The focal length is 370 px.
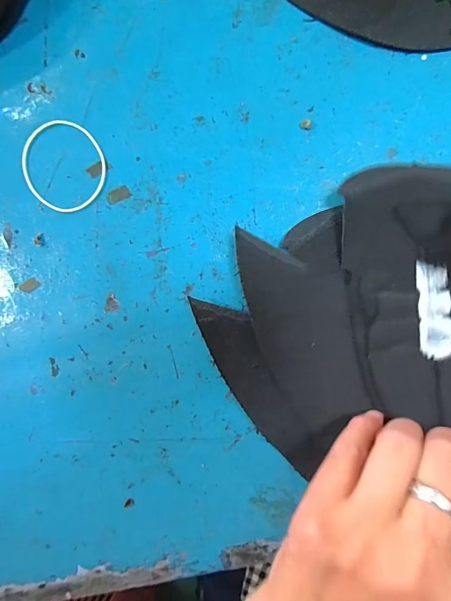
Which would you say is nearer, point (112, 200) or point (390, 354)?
point (390, 354)

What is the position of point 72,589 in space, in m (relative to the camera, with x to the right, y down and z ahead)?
(-0.091, 0.171, 0.219)

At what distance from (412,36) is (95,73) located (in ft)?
0.609

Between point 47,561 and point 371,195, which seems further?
point 47,561

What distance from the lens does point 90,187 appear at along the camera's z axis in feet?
0.742

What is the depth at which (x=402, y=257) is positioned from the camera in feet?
0.643

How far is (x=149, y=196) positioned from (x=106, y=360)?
3.99 inches

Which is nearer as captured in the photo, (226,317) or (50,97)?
(226,317)

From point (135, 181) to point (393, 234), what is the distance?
15.0 centimetres

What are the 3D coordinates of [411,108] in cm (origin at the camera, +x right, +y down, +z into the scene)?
(10.3, -10.7, 20.7)

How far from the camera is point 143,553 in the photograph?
0.215m

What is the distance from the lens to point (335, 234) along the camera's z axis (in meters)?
0.204

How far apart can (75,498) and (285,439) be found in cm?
13.0

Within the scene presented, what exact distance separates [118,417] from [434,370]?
17.7 centimetres

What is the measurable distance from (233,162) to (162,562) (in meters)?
0.235

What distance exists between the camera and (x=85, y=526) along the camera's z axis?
0.722 feet

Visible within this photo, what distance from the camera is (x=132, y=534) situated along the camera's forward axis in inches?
8.53

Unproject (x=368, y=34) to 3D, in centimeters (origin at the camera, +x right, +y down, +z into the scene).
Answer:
(8.0, -14.9, 20.8)

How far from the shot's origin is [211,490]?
21.2cm

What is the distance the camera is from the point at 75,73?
0.758 feet

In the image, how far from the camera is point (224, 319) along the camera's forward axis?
207 millimetres
